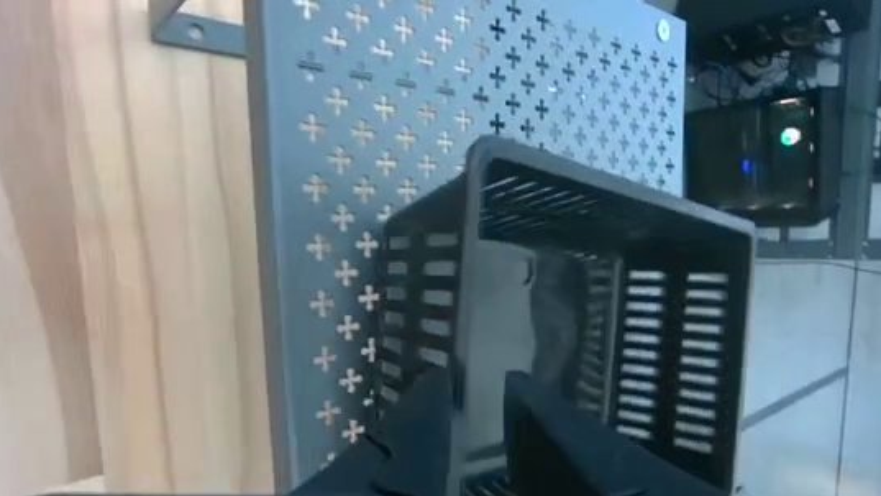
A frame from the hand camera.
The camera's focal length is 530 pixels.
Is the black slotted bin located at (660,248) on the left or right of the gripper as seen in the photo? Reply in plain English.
To line up with the black slotted bin located at (660,248), the gripper must shift right.

